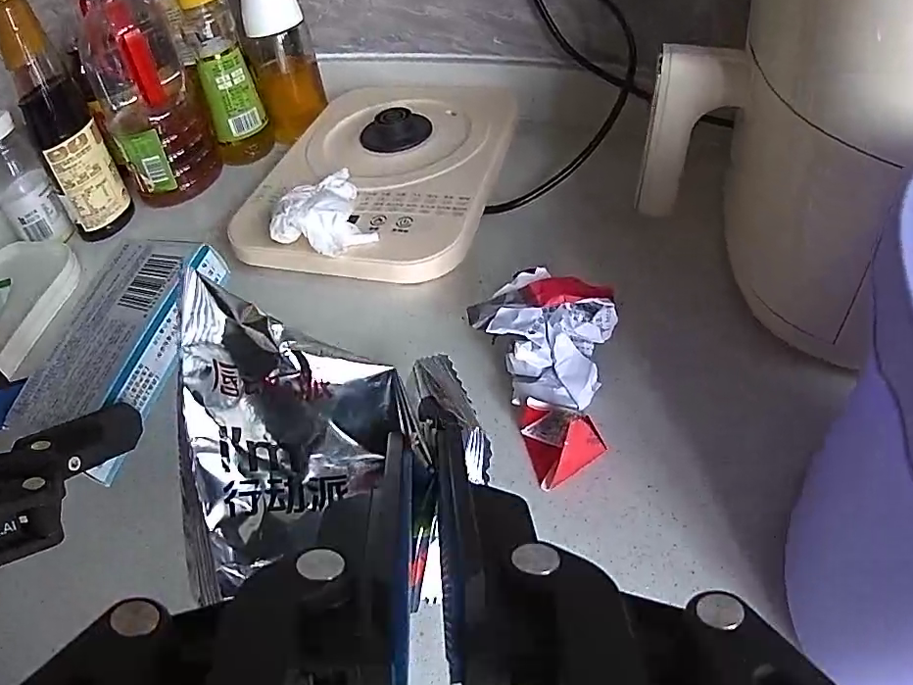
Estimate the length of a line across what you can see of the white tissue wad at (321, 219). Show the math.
Physical span ≈ 5.5 cm
Endpoints: (270, 238), (354, 207)
Span in the image = √((354 − 270)² + (238 − 207)²) = 90 px
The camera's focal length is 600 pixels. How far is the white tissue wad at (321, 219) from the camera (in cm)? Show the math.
Distance from the camera = focal length × physical span ÷ span in the image = 600 × 5.5 ÷ 90 = 36.7 cm
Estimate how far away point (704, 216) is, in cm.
37.7
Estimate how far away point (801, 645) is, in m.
0.18
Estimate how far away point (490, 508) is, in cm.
9.3
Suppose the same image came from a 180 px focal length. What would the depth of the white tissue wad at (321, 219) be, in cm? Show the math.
Distance from the camera = focal length × physical span ÷ span in the image = 180 × 5.5 ÷ 90 = 11.0 cm
